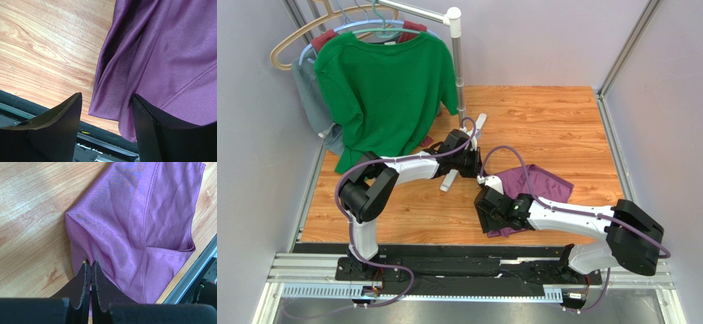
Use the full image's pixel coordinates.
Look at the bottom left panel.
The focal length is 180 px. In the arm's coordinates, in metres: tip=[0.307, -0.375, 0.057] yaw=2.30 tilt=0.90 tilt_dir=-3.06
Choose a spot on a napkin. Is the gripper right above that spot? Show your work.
Napkin: at (146, 222)
Going straight down, the gripper lands at: (64, 251)
Gap right in the image ~ 0.128 m
Gap up in the image ~ 0.024 m
Image right, in the arm's axes = (cos(yaw), sin(yaw)) = (cos(2.30), sin(2.30)) = (-0.666, 0.746)
Image up, in the arm's axes = (-sin(yaw), cos(yaw)) = (-0.746, -0.666)
Move = gap right * image right + gap up * image up = 0.128 * (-0.666, 0.746) + 0.024 * (-0.746, -0.666) = (-0.103, 0.080) m
Target = tip + move = (0.307, -0.375) + (-0.103, 0.080) = (0.204, -0.295) m
Distance to move = sqrt((-0.103)**2 + 0.080**2) = 0.130 m
Lined up (within 0.02 m)? 0.130 >= 0.02, so no
